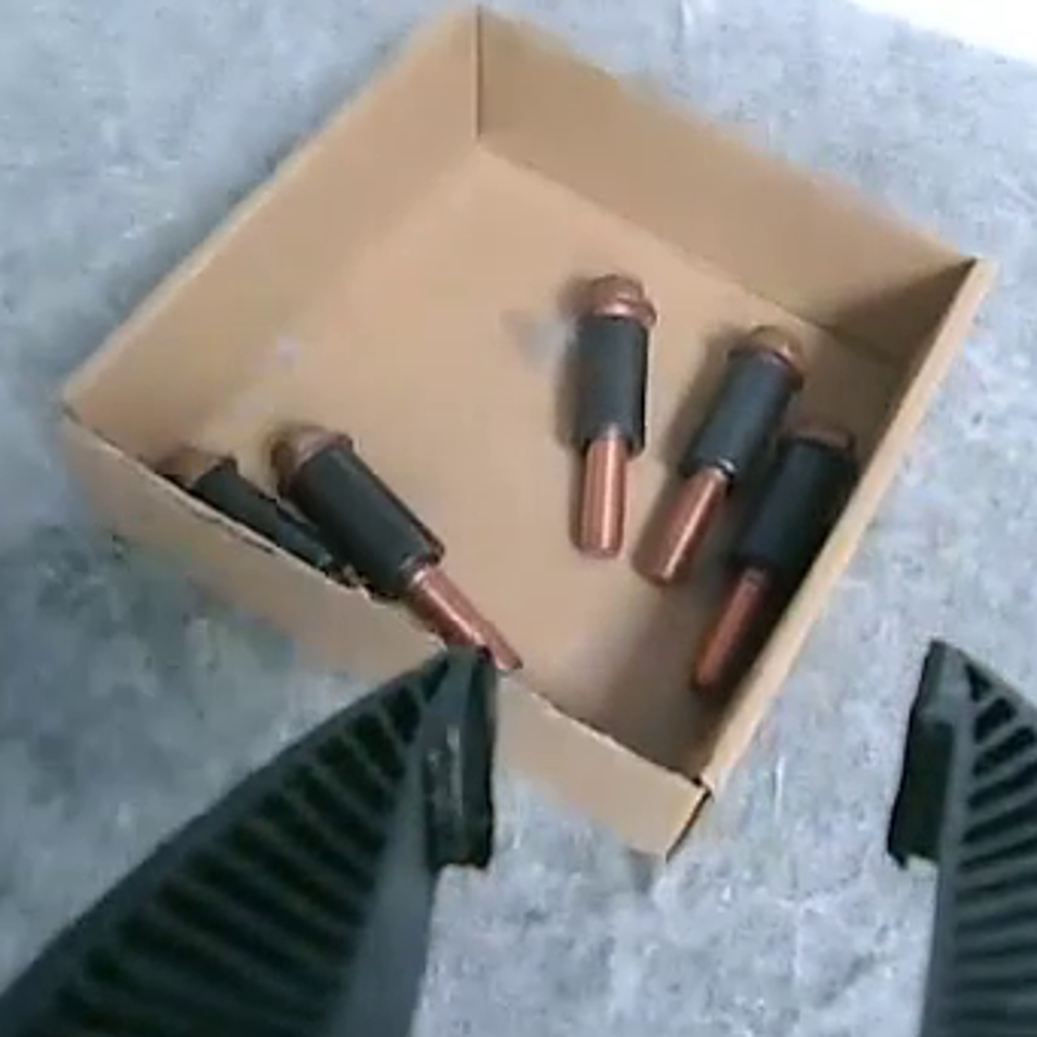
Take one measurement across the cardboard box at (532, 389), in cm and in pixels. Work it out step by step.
Real size ≈ 15.7 cm
Endpoints: (234, 212), (838, 571)
Size in the image = sqrt((838 - 234)^2 + (571 - 212)^2) = 703 px
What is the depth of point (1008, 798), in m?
0.113
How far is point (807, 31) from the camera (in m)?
0.445
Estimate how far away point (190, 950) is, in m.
0.088
